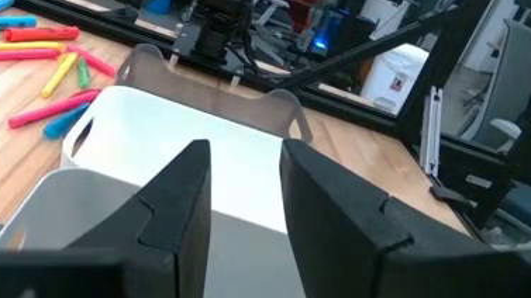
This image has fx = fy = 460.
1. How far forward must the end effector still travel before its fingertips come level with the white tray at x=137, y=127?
roughly 23.6 centimetres
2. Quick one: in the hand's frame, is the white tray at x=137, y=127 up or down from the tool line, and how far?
10.2 centimetres down
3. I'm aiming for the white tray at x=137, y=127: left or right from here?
left
